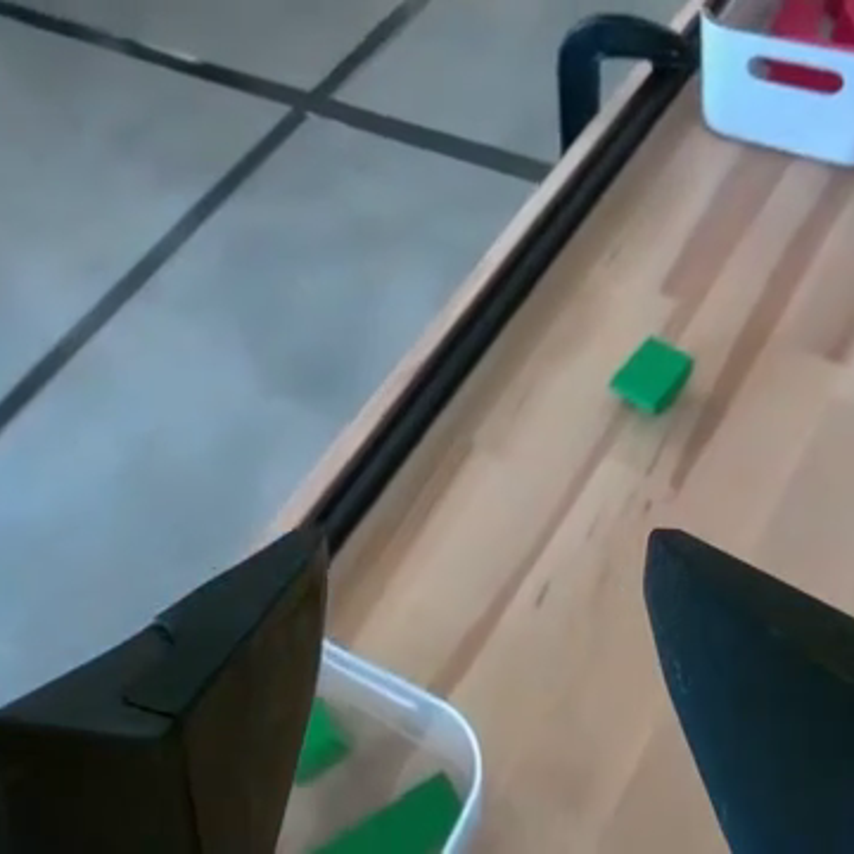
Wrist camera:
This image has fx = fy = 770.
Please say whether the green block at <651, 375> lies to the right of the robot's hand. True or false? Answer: True
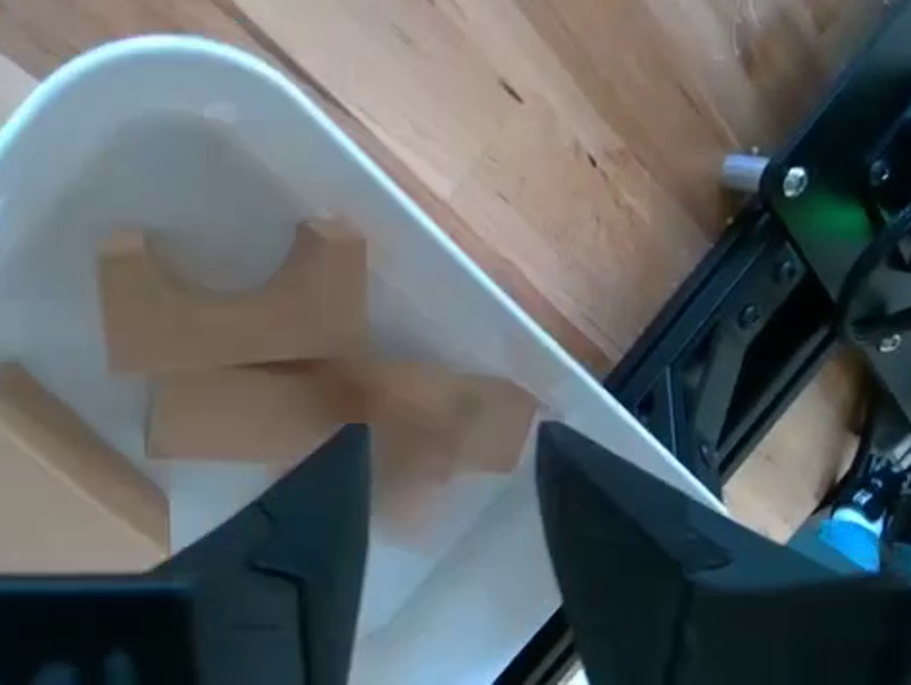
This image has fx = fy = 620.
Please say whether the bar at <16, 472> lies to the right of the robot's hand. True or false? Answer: False
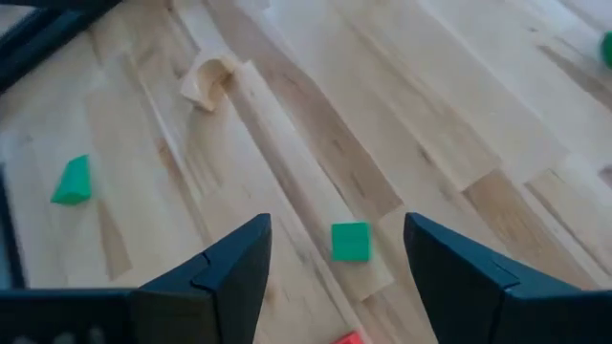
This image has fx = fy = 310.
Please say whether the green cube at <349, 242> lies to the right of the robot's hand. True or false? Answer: True
